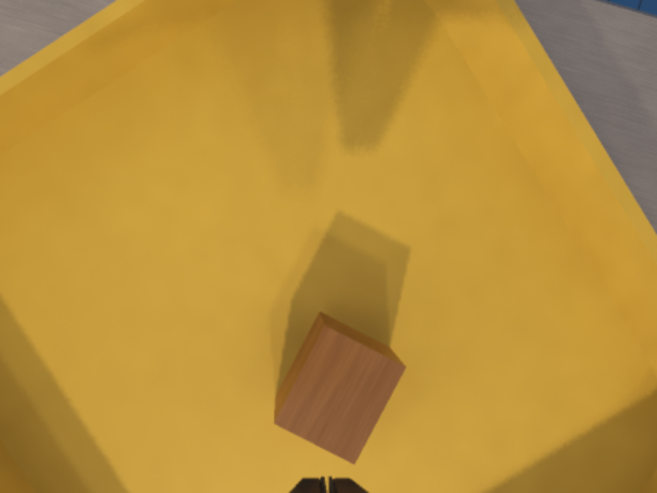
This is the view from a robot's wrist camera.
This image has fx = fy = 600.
### Checking: how far is the block at pixel (337, 387) from my camera right now?
19.6 cm.

### Where along the depth axis is the tray at pixel (242, 208), counting from the camera?
22.2 cm.

### Can you tell how far the surface at (416, 437) is from the camera?
23.1 cm.

### Please compute the straight-line distance between the block at pixel (337, 387) and the tray at pixel (242, 208).
7.5 cm.

### quick q: the surface at (509, 93) under 41 cm from the cam? Answer yes or no.
Yes.

